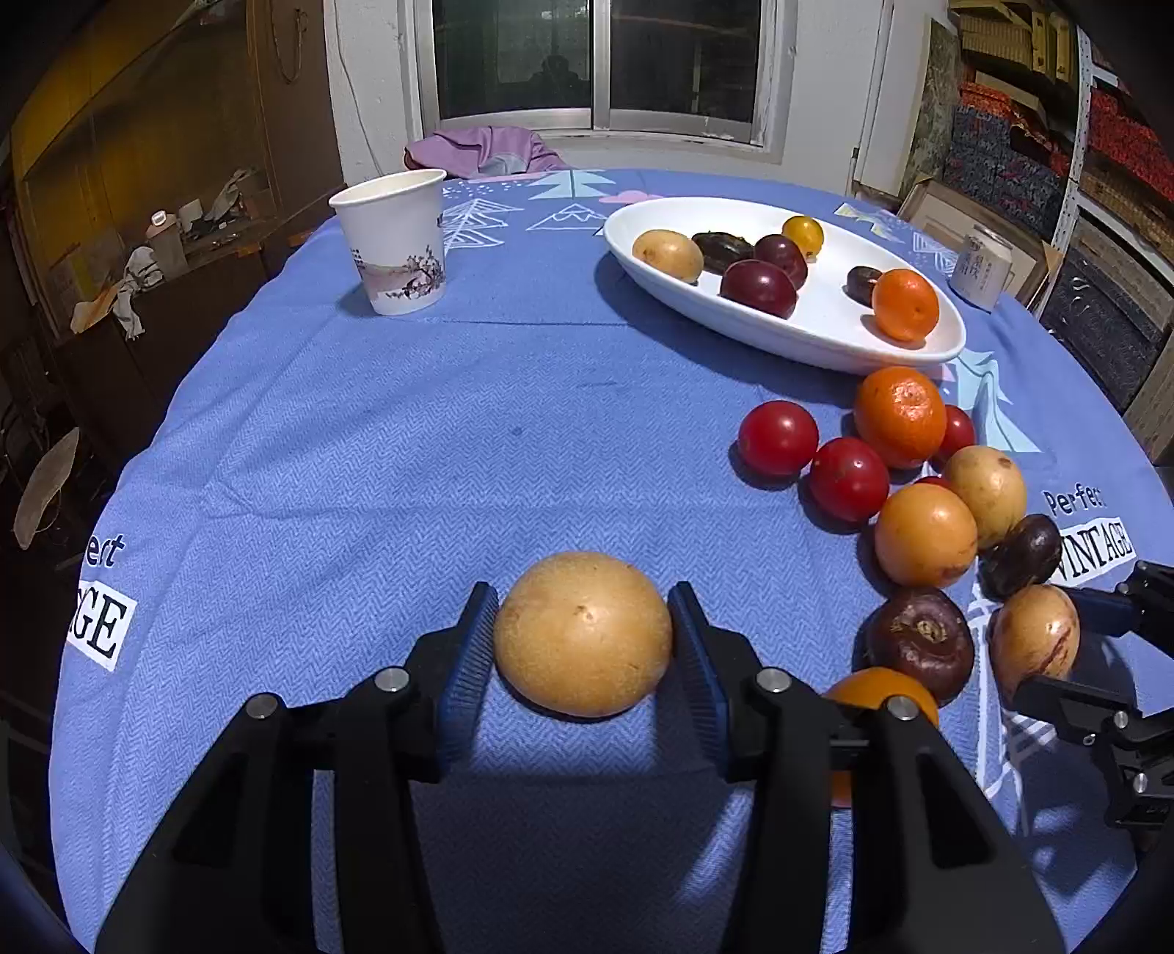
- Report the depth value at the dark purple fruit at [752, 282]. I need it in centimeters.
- 19.3cm
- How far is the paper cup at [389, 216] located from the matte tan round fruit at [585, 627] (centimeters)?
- 23.3cm
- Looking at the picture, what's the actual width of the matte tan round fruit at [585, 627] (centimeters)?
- 4.3cm
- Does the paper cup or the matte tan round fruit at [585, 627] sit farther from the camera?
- The paper cup
